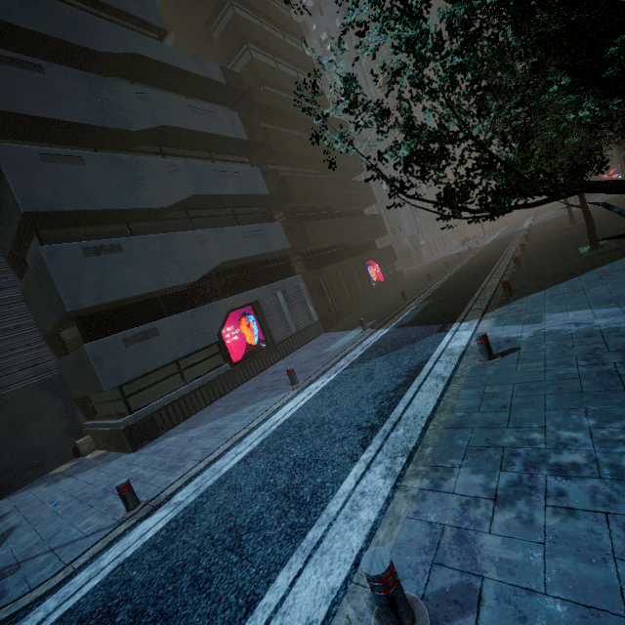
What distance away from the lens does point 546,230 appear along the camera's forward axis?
79.0 feet

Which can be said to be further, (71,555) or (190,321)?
(190,321)

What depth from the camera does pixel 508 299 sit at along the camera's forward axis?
989 centimetres

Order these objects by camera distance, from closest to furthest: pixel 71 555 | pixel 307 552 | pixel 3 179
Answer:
pixel 307 552 → pixel 71 555 → pixel 3 179

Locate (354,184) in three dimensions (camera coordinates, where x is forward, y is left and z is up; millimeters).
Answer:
(25812, -3509, 10607)

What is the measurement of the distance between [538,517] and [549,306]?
22.1 ft

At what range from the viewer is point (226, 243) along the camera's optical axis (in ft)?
45.1

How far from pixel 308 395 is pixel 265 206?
42.9 feet

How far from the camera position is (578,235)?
16.3 meters

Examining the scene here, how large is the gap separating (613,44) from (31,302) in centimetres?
1500

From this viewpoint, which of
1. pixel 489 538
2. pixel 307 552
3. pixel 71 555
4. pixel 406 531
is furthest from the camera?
pixel 71 555

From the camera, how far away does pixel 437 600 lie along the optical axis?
2.46 m

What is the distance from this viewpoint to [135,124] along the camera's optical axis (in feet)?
38.9

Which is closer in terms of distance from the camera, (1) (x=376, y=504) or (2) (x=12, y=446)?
(1) (x=376, y=504)

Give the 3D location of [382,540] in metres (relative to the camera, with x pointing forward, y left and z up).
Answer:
(3.21, -0.72, -2.34)

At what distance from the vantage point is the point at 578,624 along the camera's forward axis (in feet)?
6.63

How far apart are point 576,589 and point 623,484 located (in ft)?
3.81

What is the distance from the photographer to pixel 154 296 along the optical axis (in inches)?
475

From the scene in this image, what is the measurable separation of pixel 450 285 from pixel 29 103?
18290 millimetres

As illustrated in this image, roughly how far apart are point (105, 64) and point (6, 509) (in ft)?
51.2

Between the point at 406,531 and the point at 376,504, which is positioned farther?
the point at 376,504

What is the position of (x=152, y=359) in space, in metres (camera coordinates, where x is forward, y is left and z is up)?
(10.32, 5.27, -1.56)

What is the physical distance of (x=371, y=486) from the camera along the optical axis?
4.07 meters
